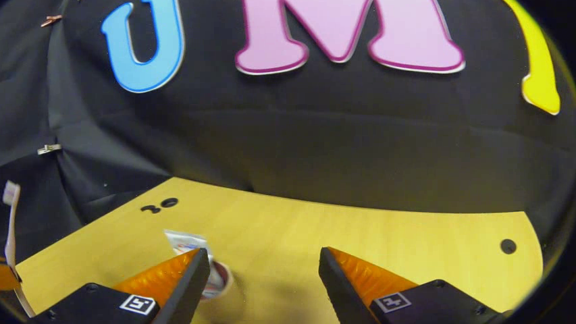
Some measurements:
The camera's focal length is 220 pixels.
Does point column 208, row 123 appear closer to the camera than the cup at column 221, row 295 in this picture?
No.
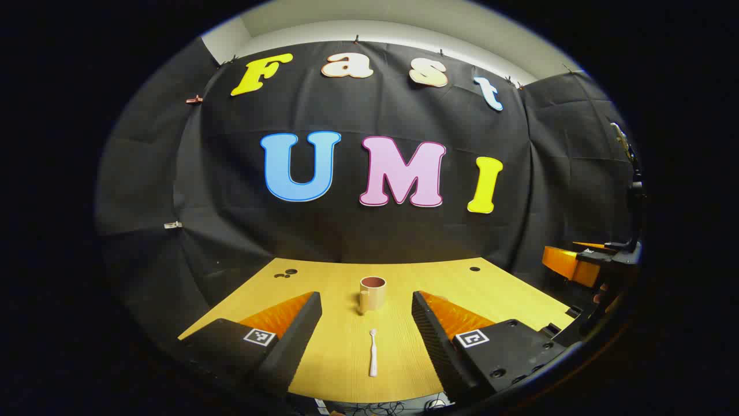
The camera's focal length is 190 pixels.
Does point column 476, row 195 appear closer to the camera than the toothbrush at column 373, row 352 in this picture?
No.
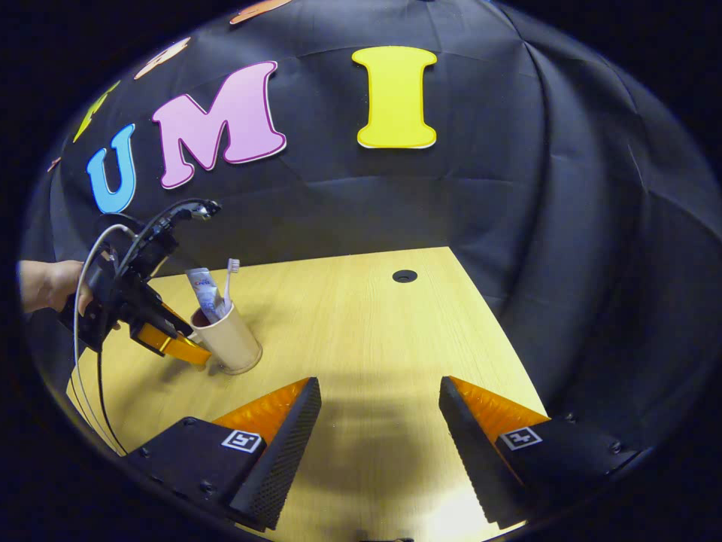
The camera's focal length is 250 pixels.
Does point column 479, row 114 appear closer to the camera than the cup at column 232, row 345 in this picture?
No.
